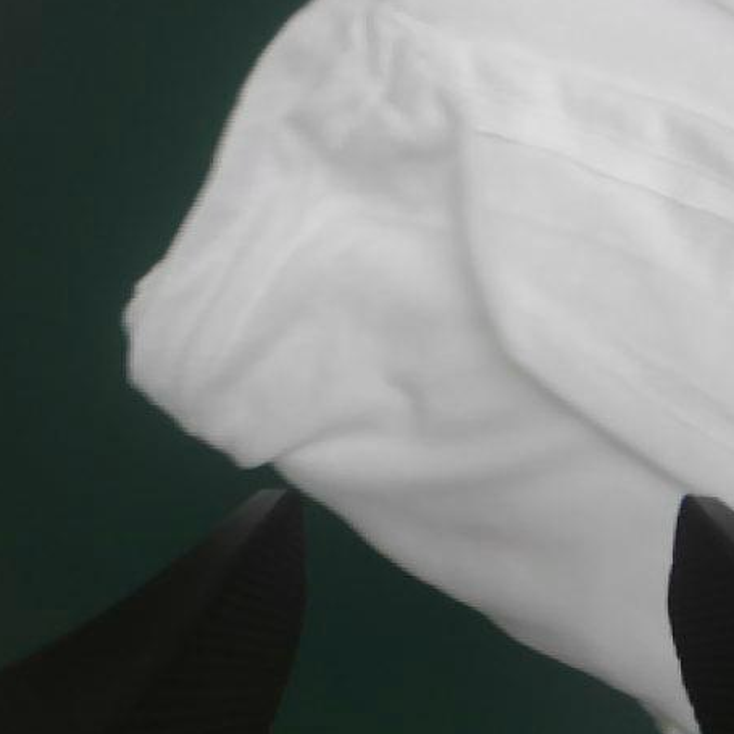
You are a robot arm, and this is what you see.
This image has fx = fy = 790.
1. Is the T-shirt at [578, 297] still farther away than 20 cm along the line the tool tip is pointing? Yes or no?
no
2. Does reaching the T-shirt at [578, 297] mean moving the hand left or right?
right
